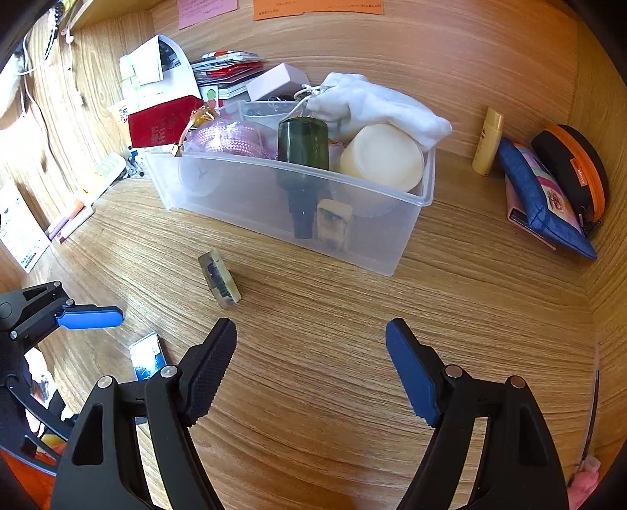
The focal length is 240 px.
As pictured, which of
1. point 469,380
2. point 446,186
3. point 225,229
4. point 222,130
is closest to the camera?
point 469,380

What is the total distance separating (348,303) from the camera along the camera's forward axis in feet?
0.518

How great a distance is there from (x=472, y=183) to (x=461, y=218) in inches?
3.79

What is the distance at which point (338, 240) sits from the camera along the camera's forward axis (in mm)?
165

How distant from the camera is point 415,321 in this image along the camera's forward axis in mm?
146

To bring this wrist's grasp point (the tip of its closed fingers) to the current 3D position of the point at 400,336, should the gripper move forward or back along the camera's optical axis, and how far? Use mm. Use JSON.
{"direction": "back", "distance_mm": 35}

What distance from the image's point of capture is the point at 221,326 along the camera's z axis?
0.324ft

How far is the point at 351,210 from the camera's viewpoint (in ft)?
0.455

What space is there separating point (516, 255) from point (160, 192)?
0.378 metres

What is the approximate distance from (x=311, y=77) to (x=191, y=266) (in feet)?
1.101

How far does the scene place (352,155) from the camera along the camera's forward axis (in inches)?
5.74

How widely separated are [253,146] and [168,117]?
0.286 feet

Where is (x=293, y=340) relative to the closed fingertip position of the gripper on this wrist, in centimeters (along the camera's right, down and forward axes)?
(-1.1, 1.2, 1.3)

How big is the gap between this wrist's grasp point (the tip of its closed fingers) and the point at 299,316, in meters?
0.025

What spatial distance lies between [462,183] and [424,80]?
0.536 ft

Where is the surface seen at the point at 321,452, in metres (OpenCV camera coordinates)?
(0.006, 0.100, 0.098)

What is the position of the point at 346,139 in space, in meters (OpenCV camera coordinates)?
(0.029, -0.098, 0.176)

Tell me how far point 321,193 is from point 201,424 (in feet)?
0.508

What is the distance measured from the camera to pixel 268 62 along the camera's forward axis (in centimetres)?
30.0

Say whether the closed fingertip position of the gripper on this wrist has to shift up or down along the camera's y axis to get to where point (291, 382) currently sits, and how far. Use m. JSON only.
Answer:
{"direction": "down", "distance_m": 0.033}

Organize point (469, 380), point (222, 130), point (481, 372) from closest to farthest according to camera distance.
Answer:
point (469, 380), point (481, 372), point (222, 130)

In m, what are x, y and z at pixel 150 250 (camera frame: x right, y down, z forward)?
(-0.156, -0.010, 0.200)

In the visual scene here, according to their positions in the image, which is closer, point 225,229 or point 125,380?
point 125,380

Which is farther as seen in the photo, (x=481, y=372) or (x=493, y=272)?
(x=493, y=272)

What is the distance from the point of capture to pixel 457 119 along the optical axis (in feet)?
0.877

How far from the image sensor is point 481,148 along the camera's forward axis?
0.249 m
